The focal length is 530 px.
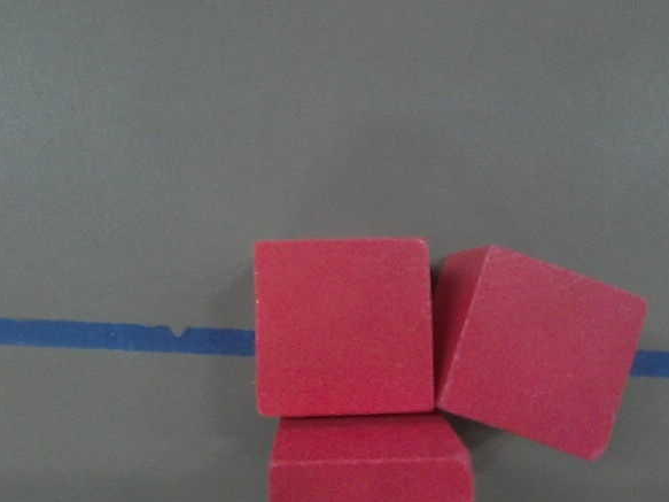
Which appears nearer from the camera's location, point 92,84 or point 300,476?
point 300,476

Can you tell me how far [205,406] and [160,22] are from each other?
5.75 inches

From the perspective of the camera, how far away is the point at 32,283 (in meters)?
0.195

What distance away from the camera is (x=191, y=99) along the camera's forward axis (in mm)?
203

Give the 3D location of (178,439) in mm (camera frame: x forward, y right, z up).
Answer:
(195, -58, -70)

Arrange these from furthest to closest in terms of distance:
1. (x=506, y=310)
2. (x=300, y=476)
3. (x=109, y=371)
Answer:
(x=109, y=371) → (x=506, y=310) → (x=300, y=476)

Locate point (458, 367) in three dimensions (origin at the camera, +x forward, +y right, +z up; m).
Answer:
(0.154, 0.036, -0.033)

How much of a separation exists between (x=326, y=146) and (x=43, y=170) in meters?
0.107

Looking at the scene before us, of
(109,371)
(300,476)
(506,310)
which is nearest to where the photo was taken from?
(300,476)

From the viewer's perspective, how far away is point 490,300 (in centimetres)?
15.6

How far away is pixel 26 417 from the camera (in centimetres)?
19.3

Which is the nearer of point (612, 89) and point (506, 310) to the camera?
point (506, 310)

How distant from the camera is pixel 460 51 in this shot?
8.23 inches

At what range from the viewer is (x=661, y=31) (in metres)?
0.214

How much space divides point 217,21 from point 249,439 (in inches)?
6.25

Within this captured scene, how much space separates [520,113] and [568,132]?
0.020 m

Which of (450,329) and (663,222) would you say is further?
(663,222)

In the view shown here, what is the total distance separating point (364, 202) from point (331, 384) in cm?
7.9

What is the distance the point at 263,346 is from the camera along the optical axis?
15.0cm

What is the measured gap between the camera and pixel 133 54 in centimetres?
20.3

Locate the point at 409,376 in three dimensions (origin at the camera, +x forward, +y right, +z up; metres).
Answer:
(0.152, 0.021, -0.036)

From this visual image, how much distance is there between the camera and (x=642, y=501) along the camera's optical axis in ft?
0.663

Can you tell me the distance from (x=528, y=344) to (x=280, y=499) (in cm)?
8.2
